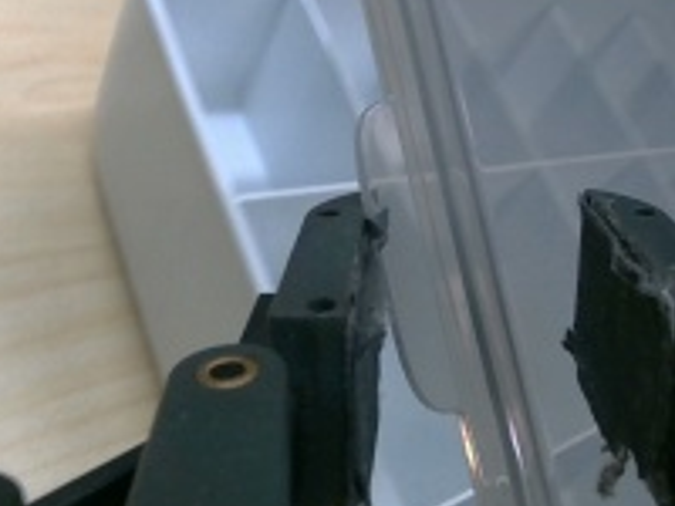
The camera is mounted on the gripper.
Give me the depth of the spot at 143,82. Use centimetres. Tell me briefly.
From the viewpoint of this photo, the spot at 143,82 is 17.3 centimetres away.
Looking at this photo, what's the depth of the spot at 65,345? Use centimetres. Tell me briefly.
The camera sees the spot at 65,345 at a depth of 19.7 centimetres.
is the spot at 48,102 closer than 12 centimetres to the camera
no
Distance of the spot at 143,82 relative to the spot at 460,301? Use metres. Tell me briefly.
The spot at 143,82 lies at a distance from the spot at 460,301 of about 0.115 metres.
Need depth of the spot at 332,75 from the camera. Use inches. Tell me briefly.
The distance between the lens and the spot at 332,75 is 8.4 inches.
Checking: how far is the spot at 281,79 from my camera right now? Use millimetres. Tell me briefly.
The depth of the spot at 281,79 is 232 millimetres.
